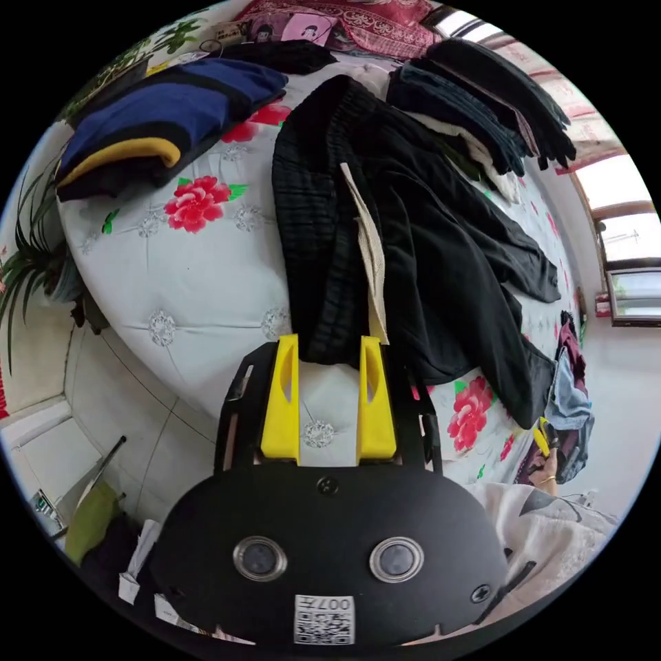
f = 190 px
(1) Where along the depth axis is the spot at 180,214, counting from the camera?
Solution: Looks like 5.9 inches.
(2) i need the depth for the spot at 259,170
Solution: Estimated at 6.9 inches.
(3) Camera-to-spot at 252,210 range?
Solution: Roughly 6.9 inches from the viewpoint.
(4) I wonder if the spot at 176,330 is further away from the camera than the spot at 262,213.
Solution: No
(5) Checking: how far is the spot at 299,244 from my camera right now?
Solution: Around 7.0 inches.
(6) Now find how far the spot at 286,264 is from the spot at 180,214.
Solution: Estimated: 5.6 inches.
(7) How much distance separates the camera from the spot at 286,264?
Solution: Approximately 7.3 inches.
